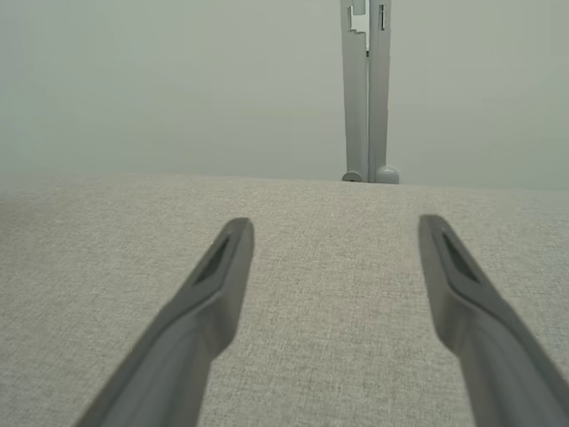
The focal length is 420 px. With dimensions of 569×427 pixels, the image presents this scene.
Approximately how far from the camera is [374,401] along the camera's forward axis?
7.98 inches

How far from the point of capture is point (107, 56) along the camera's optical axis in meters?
0.76

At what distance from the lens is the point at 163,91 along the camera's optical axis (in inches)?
29.89

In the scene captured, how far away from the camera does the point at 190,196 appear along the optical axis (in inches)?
16.37

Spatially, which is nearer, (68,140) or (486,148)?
(486,148)

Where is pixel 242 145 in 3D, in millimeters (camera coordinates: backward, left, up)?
(-768, 74, 125)

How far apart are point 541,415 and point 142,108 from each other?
824mm

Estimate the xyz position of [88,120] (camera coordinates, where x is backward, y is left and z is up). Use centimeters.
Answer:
(-84.4, 38.3, 18.3)

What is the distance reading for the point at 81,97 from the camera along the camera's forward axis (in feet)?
2.69

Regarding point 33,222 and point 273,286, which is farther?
point 33,222

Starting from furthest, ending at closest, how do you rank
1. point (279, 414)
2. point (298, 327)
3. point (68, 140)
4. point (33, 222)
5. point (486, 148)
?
point (68, 140) > point (486, 148) > point (33, 222) > point (298, 327) > point (279, 414)

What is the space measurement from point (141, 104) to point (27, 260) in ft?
1.67

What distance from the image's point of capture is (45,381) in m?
0.24

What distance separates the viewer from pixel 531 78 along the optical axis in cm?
57.3

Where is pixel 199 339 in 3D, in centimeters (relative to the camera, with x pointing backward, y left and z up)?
(-7.9, 1.5, -2.3)

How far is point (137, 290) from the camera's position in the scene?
0.962ft

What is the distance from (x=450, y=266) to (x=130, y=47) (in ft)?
2.54

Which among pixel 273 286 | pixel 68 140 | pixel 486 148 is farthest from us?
pixel 68 140

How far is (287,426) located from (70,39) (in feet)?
2.62

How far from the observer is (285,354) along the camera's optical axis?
0.763 feet

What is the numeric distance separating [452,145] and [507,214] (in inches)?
14.06

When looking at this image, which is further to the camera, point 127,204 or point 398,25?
point 398,25

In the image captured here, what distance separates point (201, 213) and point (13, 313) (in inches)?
6.08
